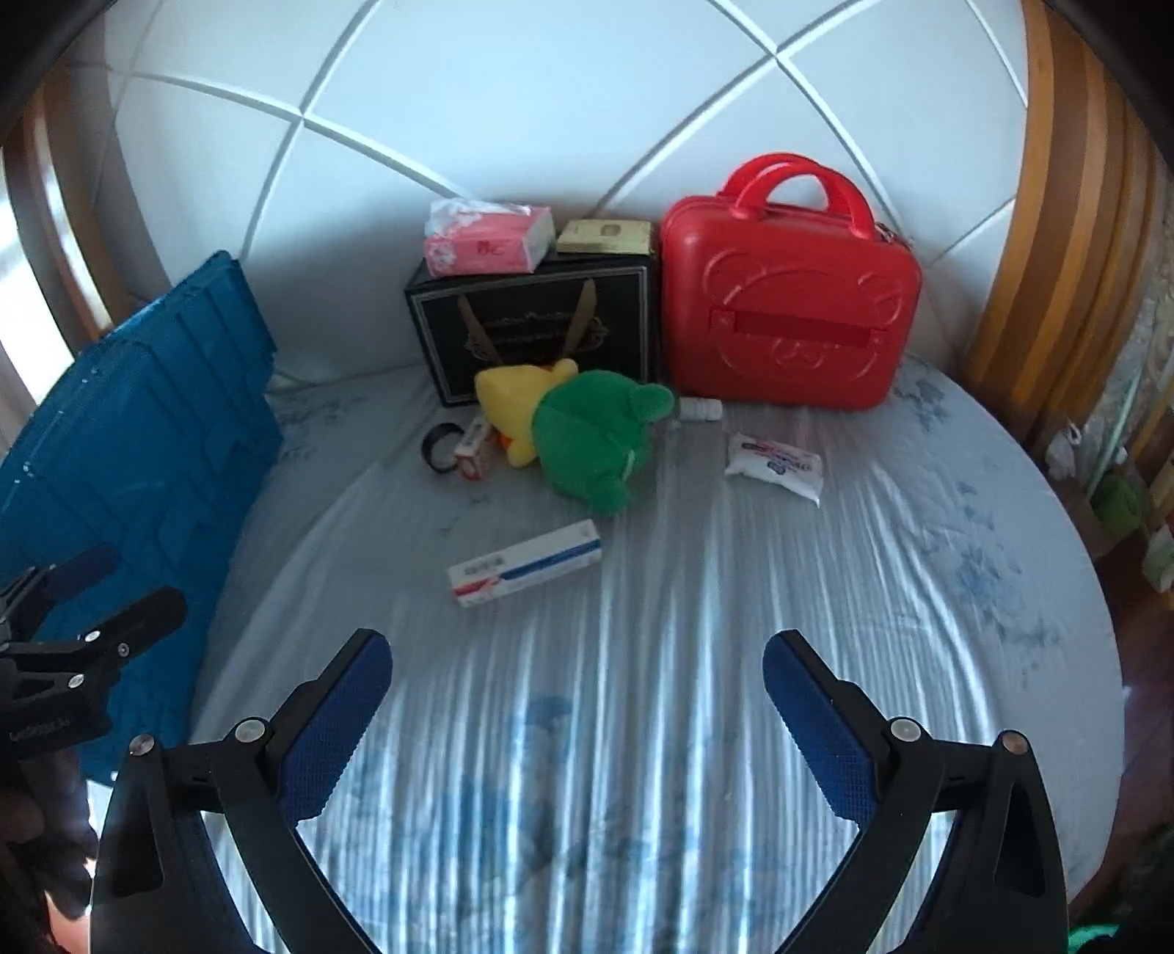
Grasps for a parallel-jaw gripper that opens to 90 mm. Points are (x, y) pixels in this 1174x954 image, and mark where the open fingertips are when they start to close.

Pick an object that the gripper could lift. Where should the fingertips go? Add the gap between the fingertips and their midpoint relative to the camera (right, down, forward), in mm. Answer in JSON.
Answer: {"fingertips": [[527, 536], [534, 597]], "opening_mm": 64, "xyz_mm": [-43, 58, 403]}

